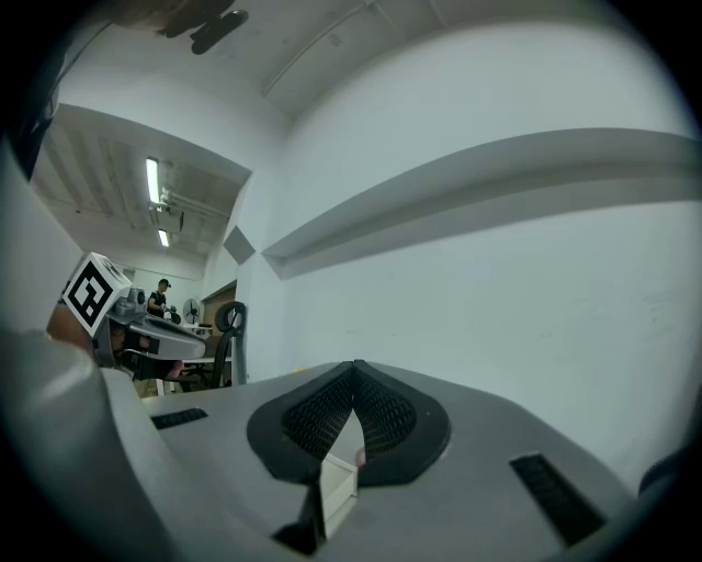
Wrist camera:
[request] Could you estimate how far pixel (455, 366) is from the camera (inches)?
[reply] Pixel (455, 366) sits 14.8 inches from the camera.
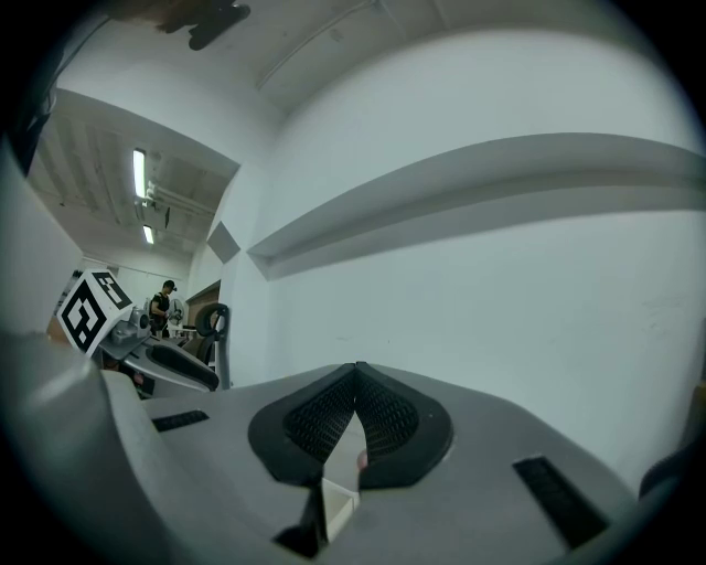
[request] Could you estimate how far pixel (504, 291) is from the camera (inches)?
[reply] Pixel (504, 291) sits 12.8 inches from the camera.
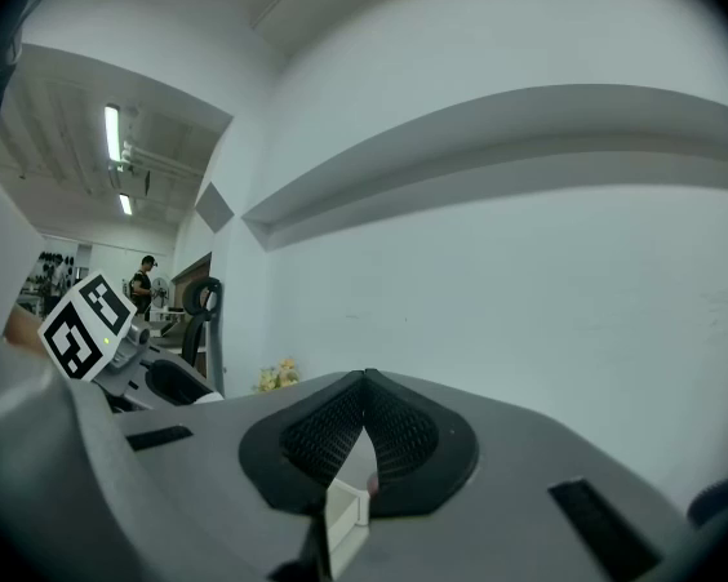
[request] Could you estimate how far pixel (211, 200) is from the camera (inches)?
[reply] Pixel (211, 200) sits 30.7 inches from the camera.
